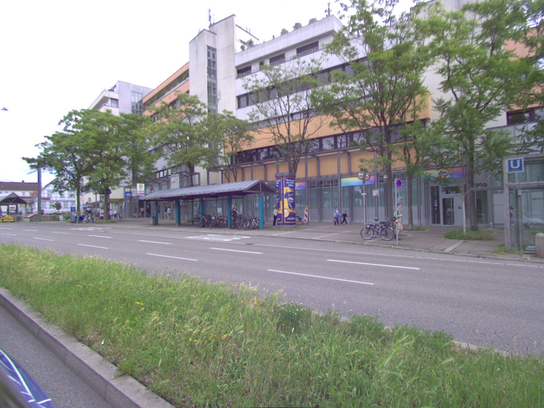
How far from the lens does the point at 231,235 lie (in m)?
23.6

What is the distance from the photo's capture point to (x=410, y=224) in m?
28.2

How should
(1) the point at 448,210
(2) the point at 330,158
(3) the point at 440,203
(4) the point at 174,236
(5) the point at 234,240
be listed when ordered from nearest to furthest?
(5) the point at 234,240
(4) the point at 174,236
(1) the point at 448,210
(3) the point at 440,203
(2) the point at 330,158

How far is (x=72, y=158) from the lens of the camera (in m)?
41.5

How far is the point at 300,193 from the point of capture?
35.0 m

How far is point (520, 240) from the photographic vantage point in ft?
40.8

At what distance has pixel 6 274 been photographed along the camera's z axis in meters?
7.10

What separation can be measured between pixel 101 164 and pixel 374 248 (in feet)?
114

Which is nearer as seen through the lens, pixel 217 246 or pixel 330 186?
pixel 217 246

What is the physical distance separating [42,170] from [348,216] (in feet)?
124

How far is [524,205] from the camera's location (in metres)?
12.5

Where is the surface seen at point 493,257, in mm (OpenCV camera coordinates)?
(7704, 1806, 11474)

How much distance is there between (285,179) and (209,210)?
9.80 metres

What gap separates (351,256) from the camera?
12608mm

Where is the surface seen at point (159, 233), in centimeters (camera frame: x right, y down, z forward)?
(-861, 222, 2656)

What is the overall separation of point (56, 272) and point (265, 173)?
31.4 m

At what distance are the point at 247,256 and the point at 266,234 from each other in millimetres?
10698

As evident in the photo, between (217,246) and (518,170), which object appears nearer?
(518,170)

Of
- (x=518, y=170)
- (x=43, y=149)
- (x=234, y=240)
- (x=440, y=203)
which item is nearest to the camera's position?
(x=518, y=170)

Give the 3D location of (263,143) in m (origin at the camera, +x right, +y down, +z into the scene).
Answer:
(-0.93, -6.50, 37.91)

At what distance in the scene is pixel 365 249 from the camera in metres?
14.9

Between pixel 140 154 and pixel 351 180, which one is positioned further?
pixel 140 154

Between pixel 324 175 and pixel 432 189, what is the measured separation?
9.83 metres
